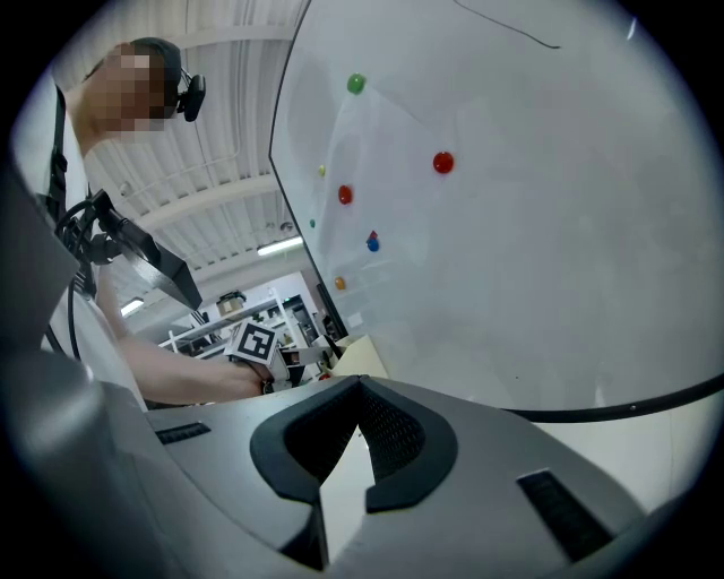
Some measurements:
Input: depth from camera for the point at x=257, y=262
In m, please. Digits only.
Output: 3.14
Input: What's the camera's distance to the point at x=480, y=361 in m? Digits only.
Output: 0.18
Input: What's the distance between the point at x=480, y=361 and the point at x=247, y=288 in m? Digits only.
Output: 3.93
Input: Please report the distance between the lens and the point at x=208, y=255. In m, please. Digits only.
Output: 2.33
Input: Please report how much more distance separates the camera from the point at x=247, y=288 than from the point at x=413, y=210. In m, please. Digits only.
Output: 3.01
